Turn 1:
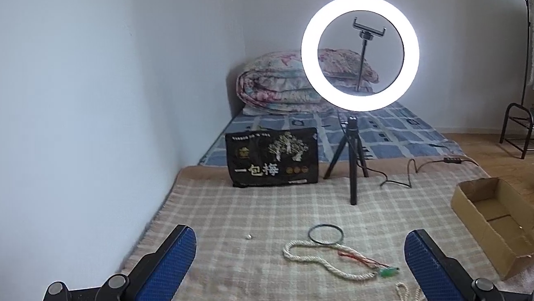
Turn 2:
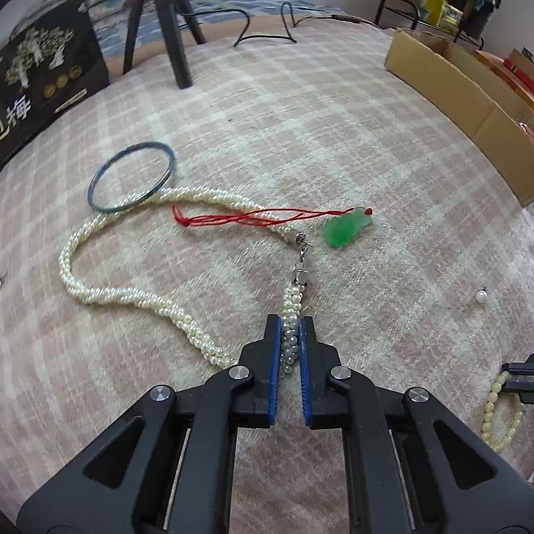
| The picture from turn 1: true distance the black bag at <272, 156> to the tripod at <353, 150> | 202 millimetres |
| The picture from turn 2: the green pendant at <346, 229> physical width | 16 millimetres |
